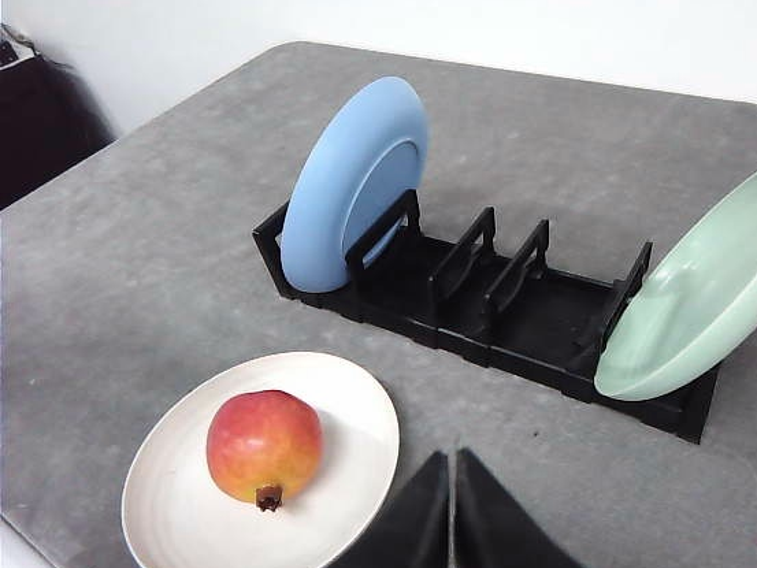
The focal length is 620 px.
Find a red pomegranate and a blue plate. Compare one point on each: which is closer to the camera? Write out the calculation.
Red pomegranate: pixel (263, 445), depth: about 40.8 cm
Blue plate: pixel (352, 181), depth: about 46.6 cm
Depths: 40.8 < 46.6
Closer to the camera: red pomegranate
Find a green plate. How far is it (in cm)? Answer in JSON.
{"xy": [719, 277], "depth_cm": 45.8}
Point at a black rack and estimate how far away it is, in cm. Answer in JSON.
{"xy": [492, 311], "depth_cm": 48.0}
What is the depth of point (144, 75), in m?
1.409
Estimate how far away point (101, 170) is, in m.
0.843
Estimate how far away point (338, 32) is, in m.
1.014
